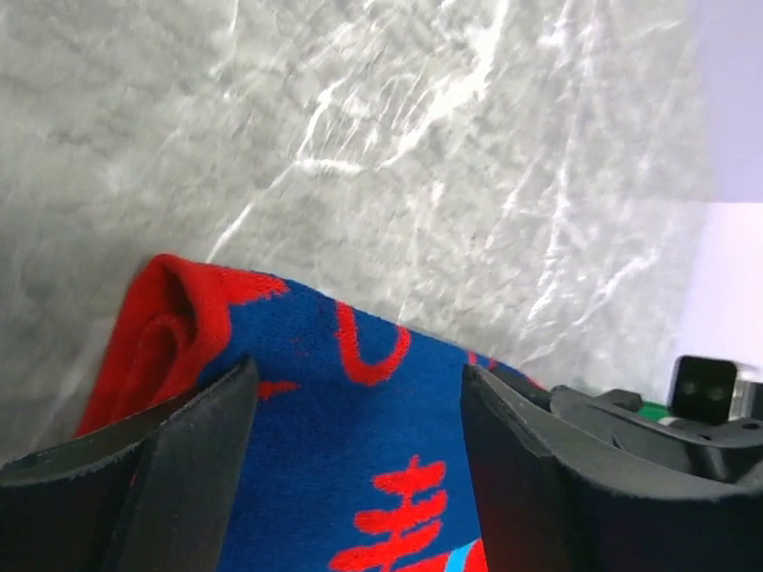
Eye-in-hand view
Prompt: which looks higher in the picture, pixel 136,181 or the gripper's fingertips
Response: In the picture, pixel 136,181 appears higher than the gripper's fingertips.

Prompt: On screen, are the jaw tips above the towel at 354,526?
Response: Yes.

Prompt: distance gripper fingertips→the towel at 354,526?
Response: Close to 7.5 cm.

